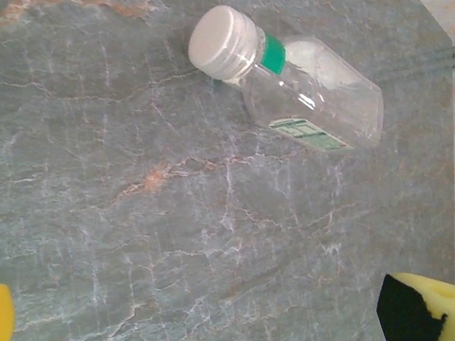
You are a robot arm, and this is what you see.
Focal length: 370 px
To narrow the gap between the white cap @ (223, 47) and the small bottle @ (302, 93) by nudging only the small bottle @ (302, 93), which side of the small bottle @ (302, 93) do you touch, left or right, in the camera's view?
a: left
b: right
b
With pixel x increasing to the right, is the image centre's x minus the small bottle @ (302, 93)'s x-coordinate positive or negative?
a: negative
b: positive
a
